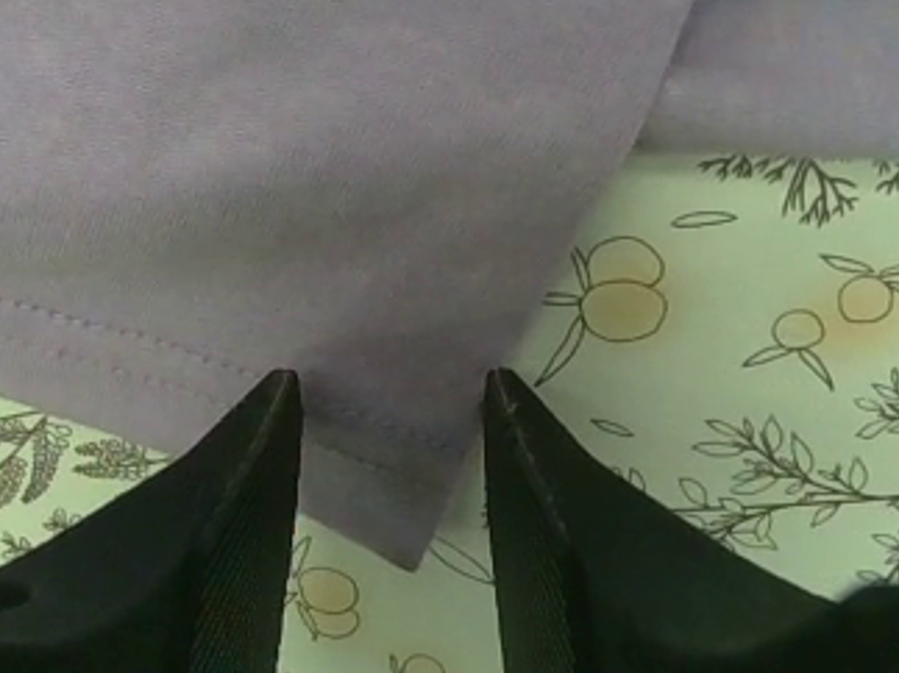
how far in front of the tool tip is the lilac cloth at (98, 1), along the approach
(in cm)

2.3 cm

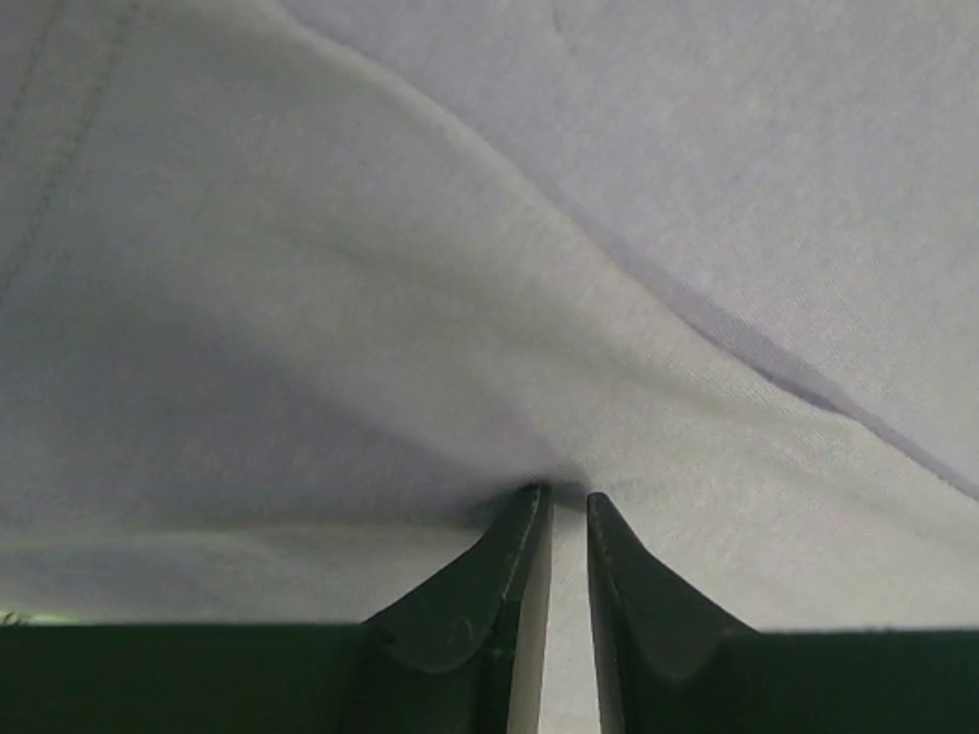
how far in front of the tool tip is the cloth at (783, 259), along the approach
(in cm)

2.9 cm

